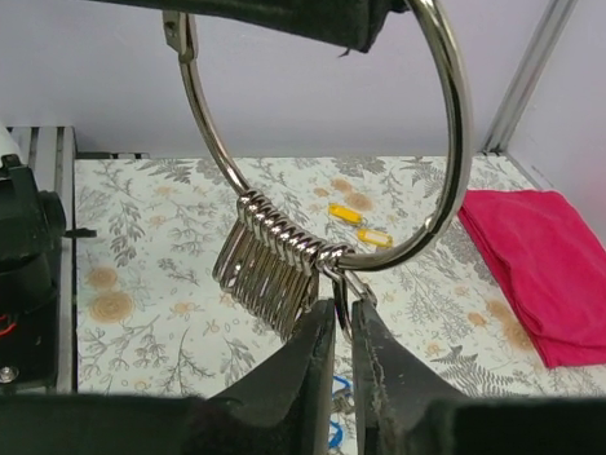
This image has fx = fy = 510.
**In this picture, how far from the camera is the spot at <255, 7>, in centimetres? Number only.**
9.2

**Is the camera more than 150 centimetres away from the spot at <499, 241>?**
no

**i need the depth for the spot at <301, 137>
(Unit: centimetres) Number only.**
83.6

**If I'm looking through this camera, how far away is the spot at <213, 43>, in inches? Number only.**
27.5

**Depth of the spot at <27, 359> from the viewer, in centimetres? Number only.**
44.0

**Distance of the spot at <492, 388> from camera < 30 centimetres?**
no

